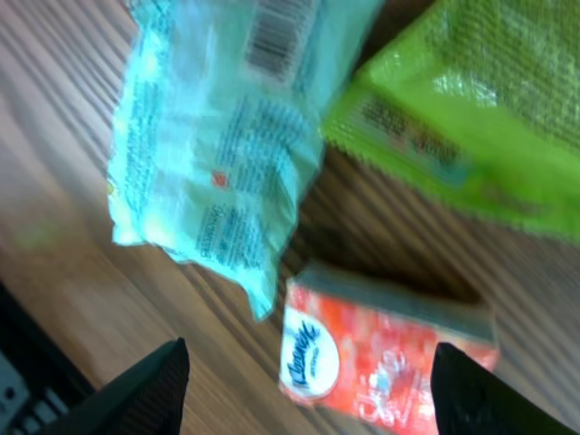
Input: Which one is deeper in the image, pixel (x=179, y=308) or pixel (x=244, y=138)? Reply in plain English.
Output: Pixel (x=179, y=308) is more distant.
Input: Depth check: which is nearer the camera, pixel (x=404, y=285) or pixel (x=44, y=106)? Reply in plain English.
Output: pixel (x=404, y=285)
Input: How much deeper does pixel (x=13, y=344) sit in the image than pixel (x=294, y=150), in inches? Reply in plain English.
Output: Roughly 3.9 in farther from the camera.
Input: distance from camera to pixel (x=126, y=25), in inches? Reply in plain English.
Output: Maybe 7.1 in.
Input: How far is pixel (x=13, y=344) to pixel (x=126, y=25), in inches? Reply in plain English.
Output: Around 7.6 in, point to point.
